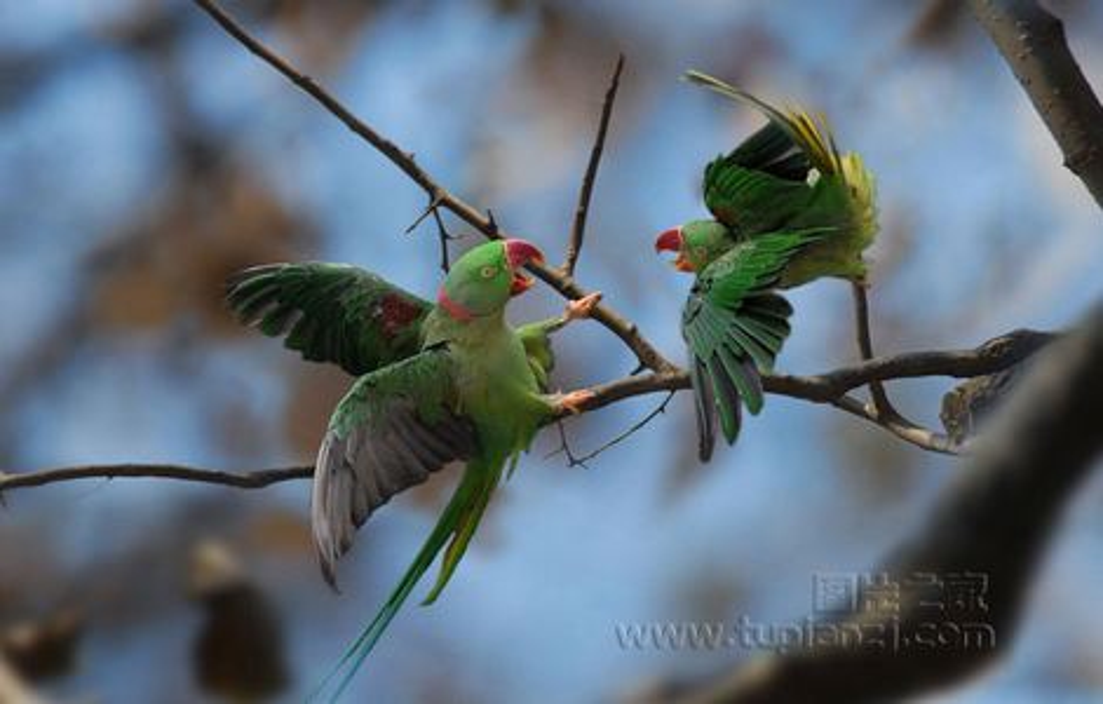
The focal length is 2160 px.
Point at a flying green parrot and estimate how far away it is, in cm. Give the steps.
Position in the image: (763, 254)
Edges: (698, 451), (810, 118)
Span in pixels = sqrt((810 - 698)^2 + (451 - 118)^2) = 351 px
Actual span ≈ 20.3 cm
Distance = focal length * actual span / span in pixels = 2160 * 20.3 / 351 = 124.9 cm
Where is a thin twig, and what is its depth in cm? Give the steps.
Position in the image: (592, 174)
Edges: (566, 273), (620, 55)
Span in pixels = sqrt((620 - 566)^2 + (273 - 55)^2) = 225 px
Actual span ≈ 13.2 cm
Distance = focal length * actual span / span in pixels = 2160 * 13.2 / 225 = 126.7 cm
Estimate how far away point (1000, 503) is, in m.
0.735
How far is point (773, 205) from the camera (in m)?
1.265
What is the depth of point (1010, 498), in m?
0.734
